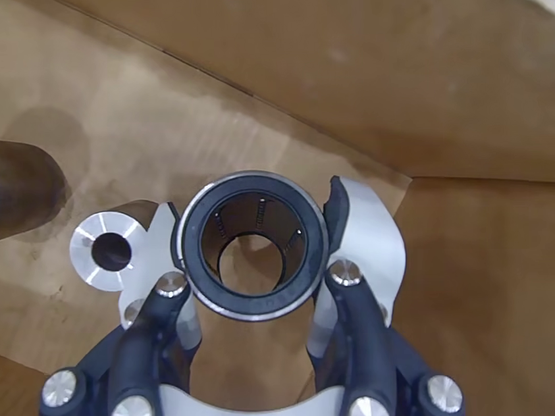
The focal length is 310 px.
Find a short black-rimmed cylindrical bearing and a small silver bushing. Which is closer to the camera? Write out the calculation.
Short black-rimmed cylindrical bearing: at (249, 299), depth ~ 9.8 cm
Small silver bushing: at (109, 251), depth ~ 14.6 cm
Depths: 9.8 < 14.6
Closer: short black-rimmed cylindrical bearing
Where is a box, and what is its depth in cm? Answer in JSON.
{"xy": [249, 2], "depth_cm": 8.7}
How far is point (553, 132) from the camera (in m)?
0.075
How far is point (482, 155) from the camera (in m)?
0.112
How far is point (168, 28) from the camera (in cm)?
13.8
